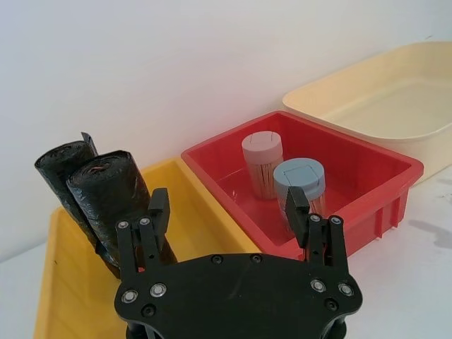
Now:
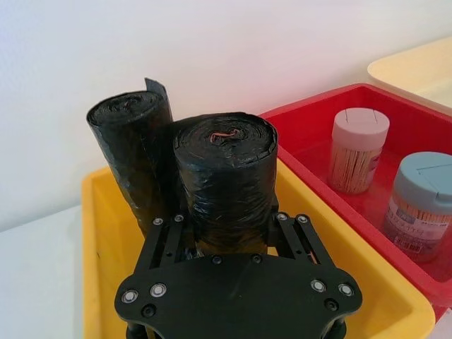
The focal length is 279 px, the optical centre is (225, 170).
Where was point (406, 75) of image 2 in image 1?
[322, 99]
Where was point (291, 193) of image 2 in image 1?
[203, 202]
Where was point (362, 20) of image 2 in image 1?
[273, 62]
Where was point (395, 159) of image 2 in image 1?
hidden
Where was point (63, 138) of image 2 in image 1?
[36, 182]
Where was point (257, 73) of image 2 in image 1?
[190, 113]
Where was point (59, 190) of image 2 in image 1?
[37, 225]
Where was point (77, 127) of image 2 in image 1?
hidden
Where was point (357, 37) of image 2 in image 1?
[272, 75]
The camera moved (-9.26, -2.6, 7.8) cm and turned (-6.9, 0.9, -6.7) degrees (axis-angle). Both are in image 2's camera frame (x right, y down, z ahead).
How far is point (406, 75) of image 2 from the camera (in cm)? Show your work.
Same point in image 1: (322, 99)
Lens distortion: small
With the camera's turn undone = (322, 99) rotated by (6.9, -0.9, 6.7) degrees = (330, 75)
Disparity in x = 330 − 406 = -76 px
Pixels from centre = 330 − 225 = 105 px
Depth = (focal length × move right − pixels from centre × move ahead) ÷ disparity = (279 × (-9.26) − 105 × 7.8) ÷ (-76) = (-2583.54 − 819) ÷ (-76) = -3402.54 ÷ (-76) = 44.8 cm
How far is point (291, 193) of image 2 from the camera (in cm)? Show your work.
Same point in image 1: (203, 202)
Lens distortion: small
With the camera's turn undone = (203, 202) rotated by (6.9, -0.9, 6.7) degrees = (197, 165)
Disparity in x = 197 − 291 = -94 px
Pixels from centre = 197 − 225 = -28 px
Depth = (focal length × move right − pixels from centre × move ahead) ÷ disparity = (279 × (-9.26) − (-28) × 7.8) ÷ (-94) = (-2583.54 − (-218.4)) ÷ (-94) = -2365.14 ÷ (-94) = 25.2 cm
